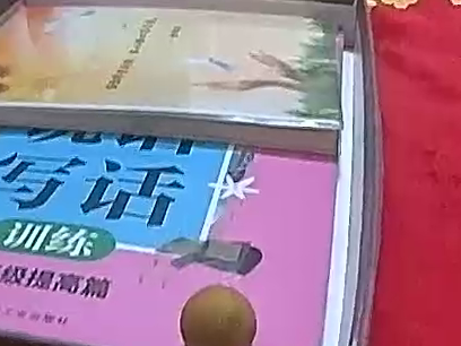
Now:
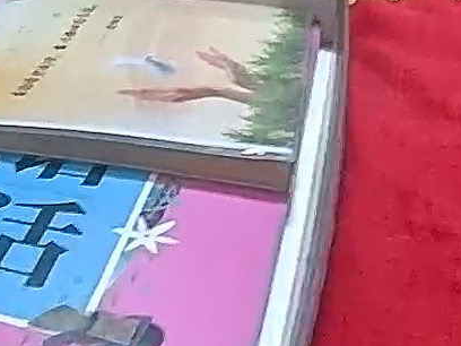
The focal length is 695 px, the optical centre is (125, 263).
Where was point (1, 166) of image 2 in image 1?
[106, 142]
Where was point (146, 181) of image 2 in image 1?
[226, 150]
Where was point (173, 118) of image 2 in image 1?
[241, 101]
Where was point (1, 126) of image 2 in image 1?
[103, 109]
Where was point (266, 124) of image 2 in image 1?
[315, 104]
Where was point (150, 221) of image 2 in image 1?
[236, 177]
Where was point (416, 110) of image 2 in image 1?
[429, 93]
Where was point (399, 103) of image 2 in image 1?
[415, 88]
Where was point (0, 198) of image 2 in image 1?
[111, 165]
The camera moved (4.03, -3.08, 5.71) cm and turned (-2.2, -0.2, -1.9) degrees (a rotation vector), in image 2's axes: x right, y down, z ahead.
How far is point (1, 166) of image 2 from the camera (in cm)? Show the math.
In image 1: (106, 142)
Lens distortion: small
With the camera's turn undone = (106, 142) rotated by (2.2, 0.2, 1.9) degrees = (113, 114)
Parallax in x = 113 - 1 = 112 px
Pixels from centre = 113 - 125 = -12 px
Depth = (focal length * move right - pixels from centre * move ahead) / parallax = (695 * 4.03 - (-12) * 5.71) / 112 = (2800.85 - (-68.52)) / 112 = 2869.37 / 112 = 25.6 cm
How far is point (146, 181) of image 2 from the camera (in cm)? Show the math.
In image 1: (226, 150)
Lens distortion: small
With the camera's turn undone = (226, 150) rotated by (2.2, 0.2, 1.9) degrees = (233, 126)
Parallax in x = 233 - 146 = 87 px
Pixels from centre = 233 - 125 = 108 px
Depth = (focal length * move right - pixels from centre * move ahead) / parallax = (695 * 4.03 - 108 * 5.71) / 87 = (2800.85 - 616.68) / 87 = 2184.17 / 87 = 25.1 cm
